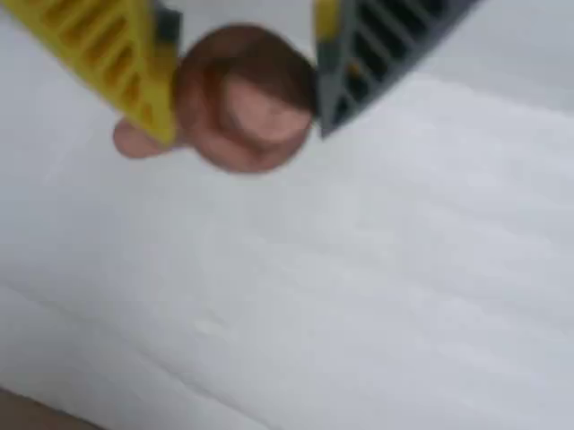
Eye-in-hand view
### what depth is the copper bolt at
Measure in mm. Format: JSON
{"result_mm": 87}

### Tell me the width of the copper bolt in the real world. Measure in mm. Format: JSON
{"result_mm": 31}

